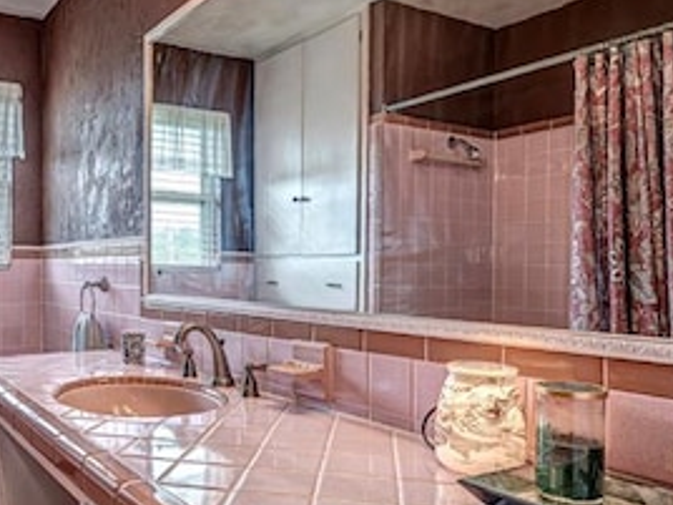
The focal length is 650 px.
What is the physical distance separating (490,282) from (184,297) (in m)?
1.07

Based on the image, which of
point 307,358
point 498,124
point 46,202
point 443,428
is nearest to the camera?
point 443,428

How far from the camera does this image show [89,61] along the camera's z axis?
2612mm

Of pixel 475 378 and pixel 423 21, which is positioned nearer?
pixel 475 378

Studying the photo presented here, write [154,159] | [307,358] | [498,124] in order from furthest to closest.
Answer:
[154,159] → [307,358] → [498,124]

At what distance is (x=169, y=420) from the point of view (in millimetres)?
1278

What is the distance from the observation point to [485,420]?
1.04m

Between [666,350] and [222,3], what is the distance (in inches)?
55.8

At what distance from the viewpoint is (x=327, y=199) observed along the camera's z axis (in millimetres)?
1634

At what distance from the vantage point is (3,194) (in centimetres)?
298

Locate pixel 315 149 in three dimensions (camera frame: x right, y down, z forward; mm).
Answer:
(-70, -258, 1671)

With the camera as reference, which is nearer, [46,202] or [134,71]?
[134,71]

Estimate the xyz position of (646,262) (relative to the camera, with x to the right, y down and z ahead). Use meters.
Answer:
(0.42, 0.02, 1.07)

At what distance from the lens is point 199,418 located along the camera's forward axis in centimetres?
131

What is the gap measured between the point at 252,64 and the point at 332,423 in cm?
104

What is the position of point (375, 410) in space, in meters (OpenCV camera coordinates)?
(0.06, 0.32, 1.37)

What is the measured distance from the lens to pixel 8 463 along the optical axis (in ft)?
5.03

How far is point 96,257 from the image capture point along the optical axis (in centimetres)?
250

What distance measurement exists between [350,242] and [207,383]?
531 mm

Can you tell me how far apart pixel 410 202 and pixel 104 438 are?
2.55ft

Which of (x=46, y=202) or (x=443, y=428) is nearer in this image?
(x=443, y=428)

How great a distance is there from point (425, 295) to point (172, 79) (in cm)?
119

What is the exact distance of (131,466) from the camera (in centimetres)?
96
